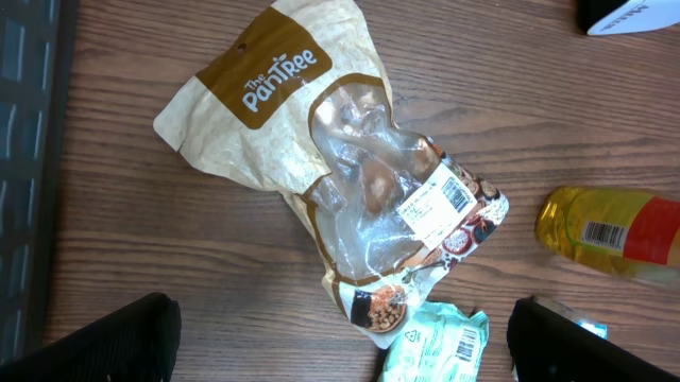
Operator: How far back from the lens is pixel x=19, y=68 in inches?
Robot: 6.3 in
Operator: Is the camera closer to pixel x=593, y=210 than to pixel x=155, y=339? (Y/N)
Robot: N
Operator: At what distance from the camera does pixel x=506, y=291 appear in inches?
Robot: 11.5 in
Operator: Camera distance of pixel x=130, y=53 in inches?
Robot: 9.0 in
